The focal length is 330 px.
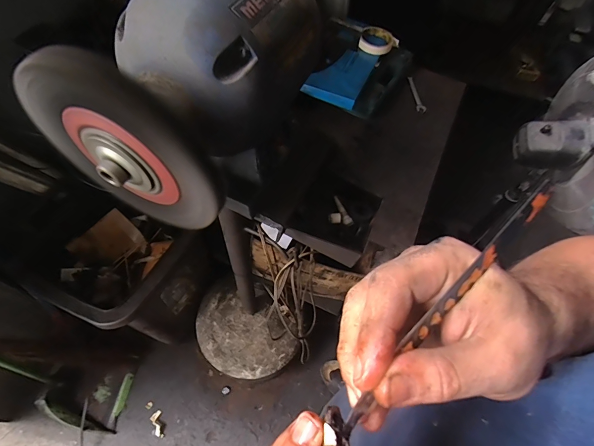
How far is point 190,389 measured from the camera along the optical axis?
124.6cm

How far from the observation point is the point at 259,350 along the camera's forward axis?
108.9cm

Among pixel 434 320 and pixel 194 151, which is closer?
pixel 434 320

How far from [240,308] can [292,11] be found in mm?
945

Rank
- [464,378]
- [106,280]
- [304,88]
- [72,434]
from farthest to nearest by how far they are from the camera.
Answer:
[72,434]
[106,280]
[304,88]
[464,378]

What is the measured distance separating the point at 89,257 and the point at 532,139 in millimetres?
1356

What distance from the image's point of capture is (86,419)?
3.765 ft

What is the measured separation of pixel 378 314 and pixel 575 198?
1112 millimetres

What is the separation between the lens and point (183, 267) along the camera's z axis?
1.040m

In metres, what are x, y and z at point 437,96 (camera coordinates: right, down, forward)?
(0.390, -0.349, 0.915)

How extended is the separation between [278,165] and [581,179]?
937 mm

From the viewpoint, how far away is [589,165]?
0.858 metres

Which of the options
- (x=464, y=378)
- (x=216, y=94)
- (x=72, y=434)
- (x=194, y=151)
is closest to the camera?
(x=464, y=378)

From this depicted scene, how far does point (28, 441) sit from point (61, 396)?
213mm

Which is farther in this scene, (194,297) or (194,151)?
(194,297)

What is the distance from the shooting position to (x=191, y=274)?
1.092 meters

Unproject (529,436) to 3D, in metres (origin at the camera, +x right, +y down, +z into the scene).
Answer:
(0.152, 0.140, 0.216)

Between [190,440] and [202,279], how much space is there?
1.901 ft

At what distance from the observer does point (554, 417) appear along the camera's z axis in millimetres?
204

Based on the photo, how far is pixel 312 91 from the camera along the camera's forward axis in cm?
79.2

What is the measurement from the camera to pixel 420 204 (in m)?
0.721

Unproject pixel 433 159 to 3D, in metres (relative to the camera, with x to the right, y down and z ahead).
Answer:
(0.326, -0.151, 0.785)

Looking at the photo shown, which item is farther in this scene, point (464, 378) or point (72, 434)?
point (72, 434)
